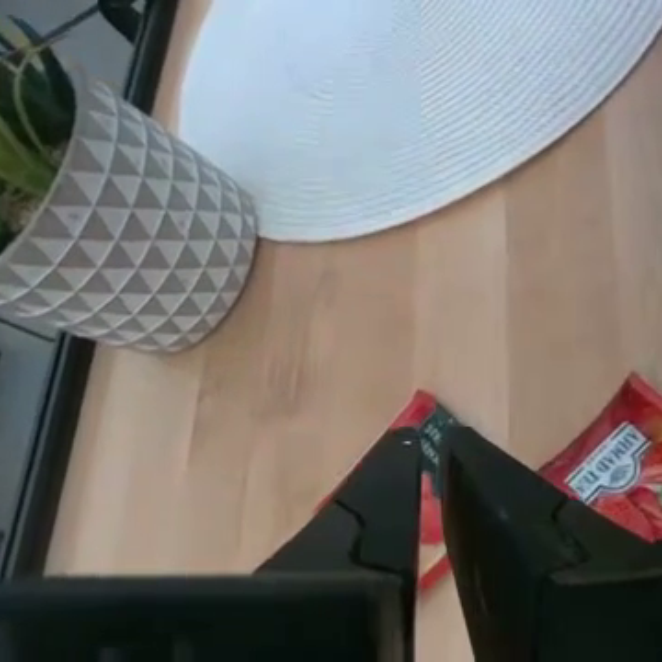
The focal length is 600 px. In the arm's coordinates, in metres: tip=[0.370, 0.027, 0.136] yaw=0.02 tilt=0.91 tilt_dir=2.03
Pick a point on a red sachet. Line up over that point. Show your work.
Red sachet: at (657, 488)
Spot straight below the gripper: (580, 535)
Offset right in the image ≈ 0.030 m
Offset up in the image ≈ 0.012 m
Image right, in the arm's axes = (cos(yaw), sin(yaw)) = (cos(0.02), sin(0.02)) = (1.000, 0.020)
Image up, in the arm's axes = (-sin(yaw), cos(yaw)) = (-0.020, 1.000)
Move = offset right × image right + offset up × image up = 0.030 × (1.000, 0.020) + 0.012 × (-0.020, 1.000) = (0.030, 0.013) m
Goal = tip + move = (0.370, 0.027) + (0.030, 0.013) = (0.400, 0.040) m
Distance to move = √(0.030² + 0.013²) = 0.033 m
Already lined up (within 0.02 m)? 0.033 ≥ 0.02, so no
